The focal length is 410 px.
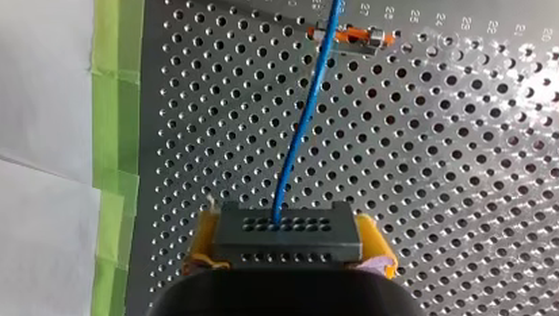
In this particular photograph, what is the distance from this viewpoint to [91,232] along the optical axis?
1.475 feet

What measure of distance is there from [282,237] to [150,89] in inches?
12.45

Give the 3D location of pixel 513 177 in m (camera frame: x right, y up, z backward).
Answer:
(0.199, -0.017, -0.347)

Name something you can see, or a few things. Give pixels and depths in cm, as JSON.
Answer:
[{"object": "connector", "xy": [287, 231], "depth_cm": 11.5}]

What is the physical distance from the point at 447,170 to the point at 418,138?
1.50 inches

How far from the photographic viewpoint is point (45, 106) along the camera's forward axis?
0.420 meters

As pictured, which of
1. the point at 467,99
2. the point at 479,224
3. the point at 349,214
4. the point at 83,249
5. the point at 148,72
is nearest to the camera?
the point at 349,214

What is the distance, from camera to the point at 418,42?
1.096 ft

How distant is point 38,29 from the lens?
1.311 feet

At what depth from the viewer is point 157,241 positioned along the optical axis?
434 mm

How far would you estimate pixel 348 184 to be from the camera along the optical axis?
1.233 feet

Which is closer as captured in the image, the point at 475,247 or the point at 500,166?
the point at 500,166

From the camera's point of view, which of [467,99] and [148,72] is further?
[148,72]

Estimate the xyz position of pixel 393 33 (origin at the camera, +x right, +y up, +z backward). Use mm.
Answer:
(93, 102, -336)

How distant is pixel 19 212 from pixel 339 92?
0.386m

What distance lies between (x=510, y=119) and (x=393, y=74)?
0.102 meters

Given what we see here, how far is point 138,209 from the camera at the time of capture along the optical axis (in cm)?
42.8

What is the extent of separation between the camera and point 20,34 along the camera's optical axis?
40.5cm
